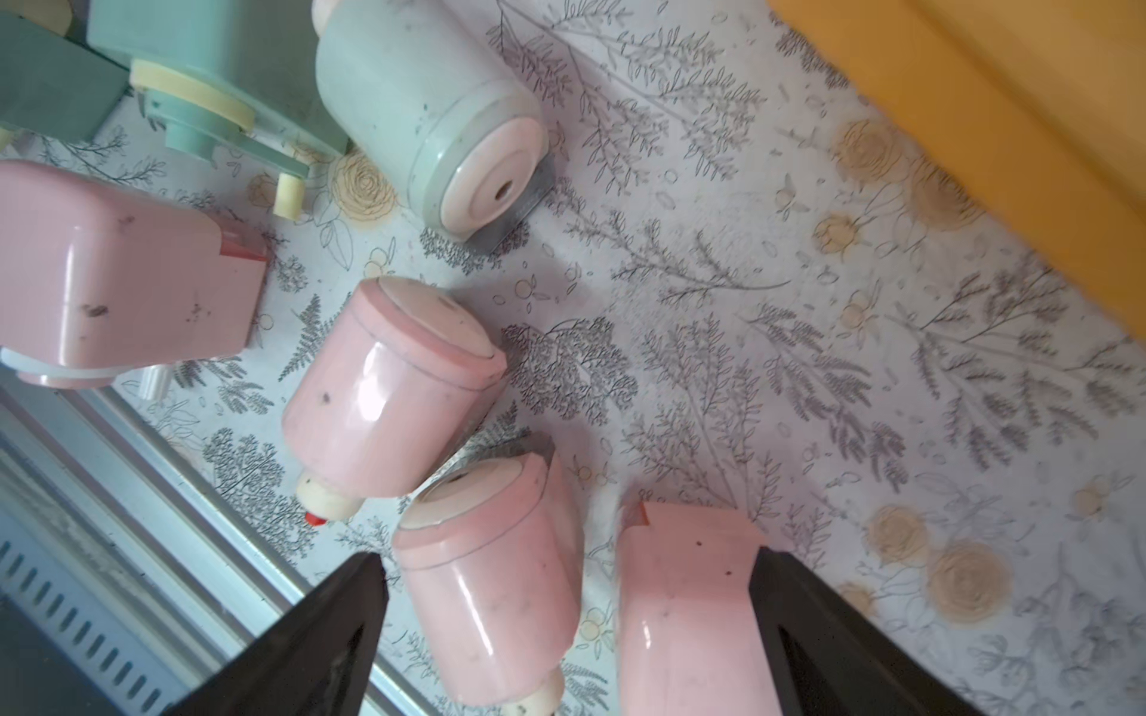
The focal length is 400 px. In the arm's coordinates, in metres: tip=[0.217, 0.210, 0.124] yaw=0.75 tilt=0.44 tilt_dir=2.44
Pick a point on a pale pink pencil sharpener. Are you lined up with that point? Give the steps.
Pale pink pencil sharpener: at (129, 277)
Going straight down, the gripper lands at: (580, 447)
Offset right in the image ≈ -0.172 m
Offset up in the image ≈ 0.075 m
Image right, in the arm's axes = (cos(yaw), sin(yaw)) = (cos(0.75), sin(0.75)) = (0.732, 0.682)
Image up, in the arm's axes = (-sin(yaw), cos(yaw)) = (-0.682, 0.732)
Move = offset right × image right + offset up × image up = -0.172 × (0.732, 0.682) + 0.075 × (-0.682, 0.732) = (-0.177, -0.062) m
Target = tip + move = (0.217, 0.210) + (-0.177, -0.062) = (0.040, 0.148) m
Length of the move = √((-0.177)² + (-0.062)²) = 0.188 m
Lined up (within 0.02 m)? 0.188 ≥ 0.02, so no
